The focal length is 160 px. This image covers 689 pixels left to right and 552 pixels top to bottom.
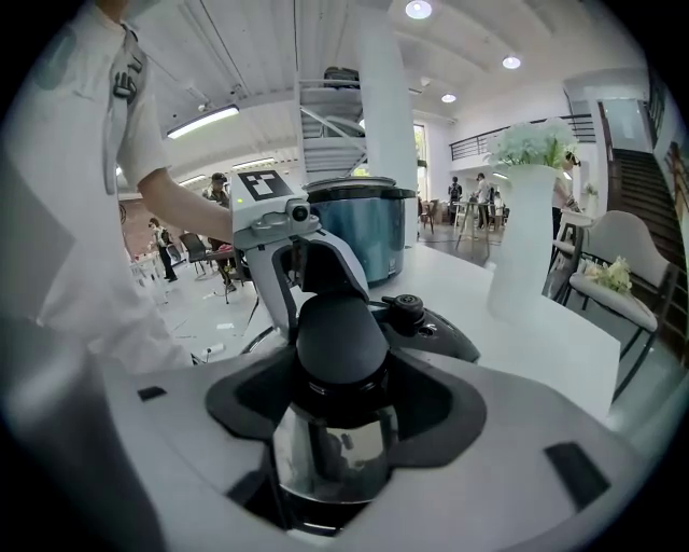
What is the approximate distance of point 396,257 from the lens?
1.046 ft

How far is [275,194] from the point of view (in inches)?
6.34

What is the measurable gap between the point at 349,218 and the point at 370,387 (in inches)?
9.59

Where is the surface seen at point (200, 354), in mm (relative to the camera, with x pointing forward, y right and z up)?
(1041, -1231, -726)

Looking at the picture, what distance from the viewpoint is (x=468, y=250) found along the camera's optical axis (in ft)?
7.33

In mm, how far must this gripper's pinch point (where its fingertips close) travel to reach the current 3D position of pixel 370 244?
213

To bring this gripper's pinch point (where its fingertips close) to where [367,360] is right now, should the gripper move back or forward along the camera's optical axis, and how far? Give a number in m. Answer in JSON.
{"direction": "back", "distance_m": 0.021}

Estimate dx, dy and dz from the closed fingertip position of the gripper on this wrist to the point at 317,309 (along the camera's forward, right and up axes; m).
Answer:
(0.018, -0.014, 0.022)

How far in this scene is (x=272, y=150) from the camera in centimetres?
355.3

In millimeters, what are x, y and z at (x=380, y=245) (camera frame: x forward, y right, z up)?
(291, 68, 46)

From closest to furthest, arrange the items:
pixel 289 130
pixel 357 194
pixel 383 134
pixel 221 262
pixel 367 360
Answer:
1. pixel 367 360
2. pixel 357 194
3. pixel 383 134
4. pixel 221 262
5. pixel 289 130

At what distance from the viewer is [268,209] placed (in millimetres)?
157

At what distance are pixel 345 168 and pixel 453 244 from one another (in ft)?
7.46

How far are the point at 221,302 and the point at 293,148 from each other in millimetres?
4169

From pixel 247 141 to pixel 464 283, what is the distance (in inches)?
194.65

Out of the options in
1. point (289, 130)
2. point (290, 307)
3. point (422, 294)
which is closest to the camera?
point (290, 307)

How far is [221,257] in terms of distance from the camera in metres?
1.57

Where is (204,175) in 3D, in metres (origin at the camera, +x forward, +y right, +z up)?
(3.557, -4.177, 2.847)

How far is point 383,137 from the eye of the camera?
761 mm

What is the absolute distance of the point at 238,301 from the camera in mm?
1855

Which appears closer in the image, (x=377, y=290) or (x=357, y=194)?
(x=357, y=194)

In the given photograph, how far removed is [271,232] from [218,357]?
4.839 ft

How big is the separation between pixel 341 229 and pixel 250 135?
4.47 m

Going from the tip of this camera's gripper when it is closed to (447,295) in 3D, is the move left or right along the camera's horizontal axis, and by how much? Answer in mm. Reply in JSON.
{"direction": "right", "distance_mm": 219}

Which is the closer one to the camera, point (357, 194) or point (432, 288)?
point (357, 194)

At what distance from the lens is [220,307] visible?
172.2 centimetres
